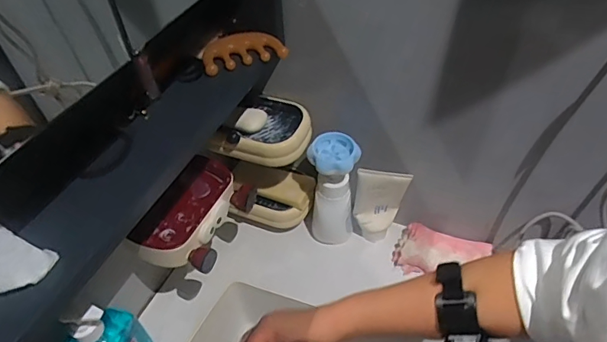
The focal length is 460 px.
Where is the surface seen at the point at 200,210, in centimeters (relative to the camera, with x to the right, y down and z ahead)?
(-12.8, 5.1, 58.1)

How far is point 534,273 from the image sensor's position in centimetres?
38.4

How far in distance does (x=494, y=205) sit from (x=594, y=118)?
19.8 cm

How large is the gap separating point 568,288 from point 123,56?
2.009 feet

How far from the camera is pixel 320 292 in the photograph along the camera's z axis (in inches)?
27.02

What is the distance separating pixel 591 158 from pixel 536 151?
7.4 centimetres

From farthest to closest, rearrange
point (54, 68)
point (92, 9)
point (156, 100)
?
1. point (54, 68)
2. point (92, 9)
3. point (156, 100)

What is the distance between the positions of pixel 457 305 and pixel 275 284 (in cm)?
34.1

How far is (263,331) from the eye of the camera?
48.7 cm

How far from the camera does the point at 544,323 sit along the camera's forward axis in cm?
36.6

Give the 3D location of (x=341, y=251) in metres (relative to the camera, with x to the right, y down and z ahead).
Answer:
(0.063, 0.131, 0.733)

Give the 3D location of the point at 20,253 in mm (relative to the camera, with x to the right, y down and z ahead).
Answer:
(-206, 61, 347)

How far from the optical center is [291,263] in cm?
71.6

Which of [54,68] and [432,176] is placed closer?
[432,176]

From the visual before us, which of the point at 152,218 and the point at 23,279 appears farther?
the point at 152,218

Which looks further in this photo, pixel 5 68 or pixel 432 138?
pixel 5 68

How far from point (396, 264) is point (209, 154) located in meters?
0.332

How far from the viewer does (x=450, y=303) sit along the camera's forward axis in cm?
41.0

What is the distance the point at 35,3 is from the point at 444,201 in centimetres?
71.7

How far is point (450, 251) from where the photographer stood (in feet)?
2.284

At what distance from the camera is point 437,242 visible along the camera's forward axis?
0.705 metres

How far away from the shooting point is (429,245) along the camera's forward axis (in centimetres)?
70.2

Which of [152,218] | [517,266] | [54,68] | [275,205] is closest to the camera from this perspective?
[517,266]
